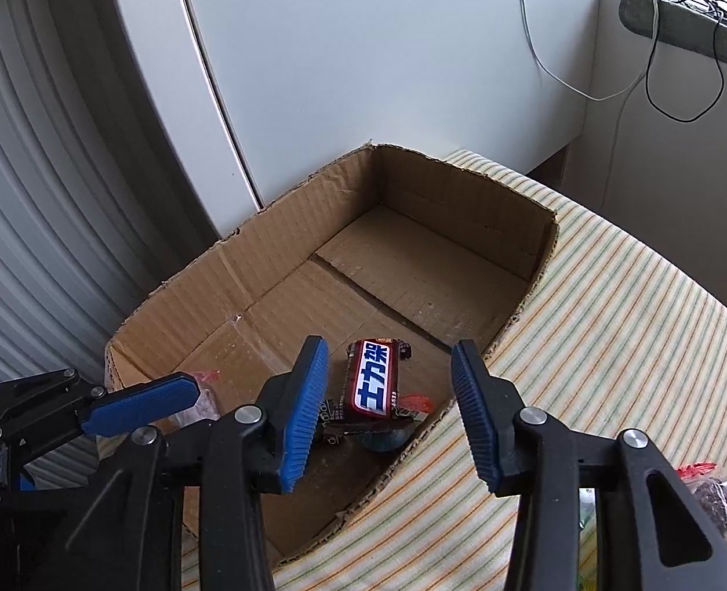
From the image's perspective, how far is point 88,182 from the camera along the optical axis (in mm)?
258

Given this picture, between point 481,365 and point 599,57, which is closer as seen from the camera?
point 481,365

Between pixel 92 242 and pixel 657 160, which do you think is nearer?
pixel 92 242

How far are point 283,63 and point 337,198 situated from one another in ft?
0.37

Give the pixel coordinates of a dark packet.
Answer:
(720,511)

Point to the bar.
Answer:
(384,439)

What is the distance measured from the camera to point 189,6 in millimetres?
136

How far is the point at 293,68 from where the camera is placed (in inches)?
8.07

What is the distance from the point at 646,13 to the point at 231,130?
602 millimetres

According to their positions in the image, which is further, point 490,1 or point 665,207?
point 665,207

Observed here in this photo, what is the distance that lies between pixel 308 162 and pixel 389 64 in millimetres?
106

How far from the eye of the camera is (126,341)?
0.19 metres

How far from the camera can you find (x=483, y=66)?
30.3 centimetres

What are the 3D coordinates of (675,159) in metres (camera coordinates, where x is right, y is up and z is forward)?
(0.514, 0.209, 0.389)

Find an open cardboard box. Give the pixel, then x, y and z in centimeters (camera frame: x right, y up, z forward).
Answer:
(246, 261), at (-8.1, 2.2, 23.7)

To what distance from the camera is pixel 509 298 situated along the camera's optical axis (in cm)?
22.5

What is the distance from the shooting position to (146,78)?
146 millimetres

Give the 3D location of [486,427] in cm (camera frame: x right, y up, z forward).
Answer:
(2.8, -3.2, 7.7)

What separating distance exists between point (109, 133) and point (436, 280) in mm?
318

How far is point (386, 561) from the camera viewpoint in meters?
0.15
